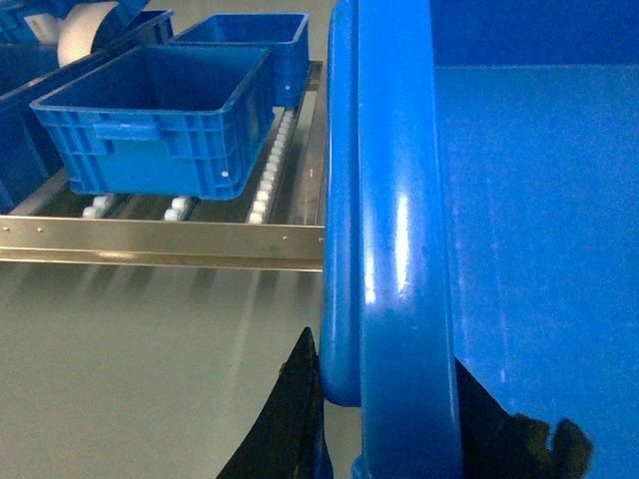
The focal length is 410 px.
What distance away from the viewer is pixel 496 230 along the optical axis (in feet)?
0.78

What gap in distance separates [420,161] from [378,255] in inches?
0.77

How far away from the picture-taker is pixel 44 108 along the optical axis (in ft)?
2.02

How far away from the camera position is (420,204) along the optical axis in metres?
0.07

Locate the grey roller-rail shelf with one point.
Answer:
(160, 241)

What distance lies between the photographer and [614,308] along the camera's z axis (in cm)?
22.3

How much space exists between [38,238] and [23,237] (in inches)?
0.97

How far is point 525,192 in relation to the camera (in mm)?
245

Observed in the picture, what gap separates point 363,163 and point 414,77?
0.065ft

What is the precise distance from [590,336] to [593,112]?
14.4 cm

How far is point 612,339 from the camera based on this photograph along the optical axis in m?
0.22

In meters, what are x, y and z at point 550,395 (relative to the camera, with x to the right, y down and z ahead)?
(0.113, 0.075, 0.206)

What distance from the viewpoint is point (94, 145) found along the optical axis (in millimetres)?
651

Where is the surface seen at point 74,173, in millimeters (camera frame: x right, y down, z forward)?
(-442, -132, 698)

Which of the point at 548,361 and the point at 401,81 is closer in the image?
the point at 401,81

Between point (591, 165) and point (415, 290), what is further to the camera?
point (591, 165)

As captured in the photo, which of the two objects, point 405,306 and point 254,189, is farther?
point 254,189

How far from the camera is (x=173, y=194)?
0.72 metres

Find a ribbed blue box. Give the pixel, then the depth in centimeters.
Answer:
[160,120], 61.2 centimeters
